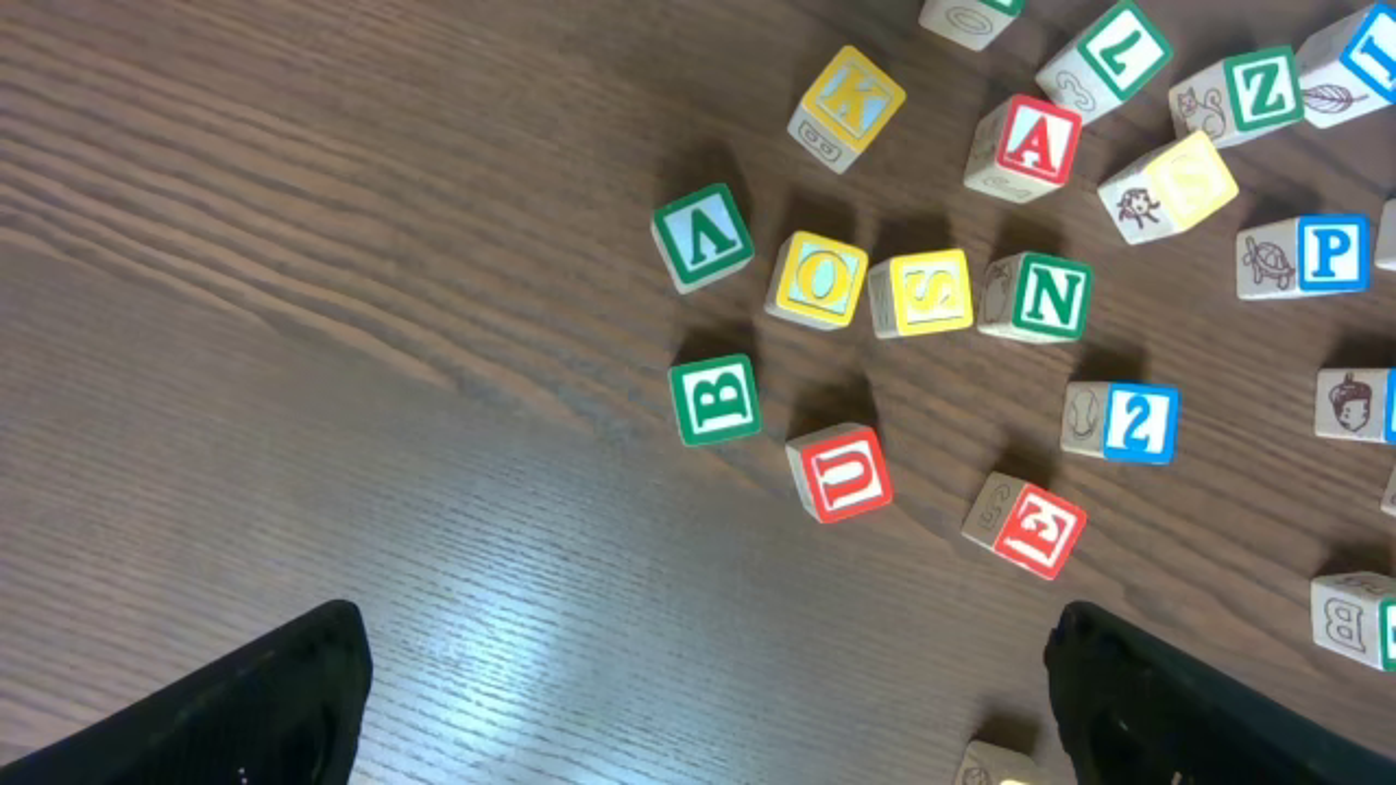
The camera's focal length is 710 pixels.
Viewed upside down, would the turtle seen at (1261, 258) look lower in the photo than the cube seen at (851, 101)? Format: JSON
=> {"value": "no"}
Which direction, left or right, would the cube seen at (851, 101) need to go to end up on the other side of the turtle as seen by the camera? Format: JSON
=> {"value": "right"}
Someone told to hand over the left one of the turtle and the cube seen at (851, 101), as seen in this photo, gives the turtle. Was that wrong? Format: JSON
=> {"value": "yes"}
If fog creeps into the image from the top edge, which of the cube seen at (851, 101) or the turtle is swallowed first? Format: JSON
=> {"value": "the cube"}
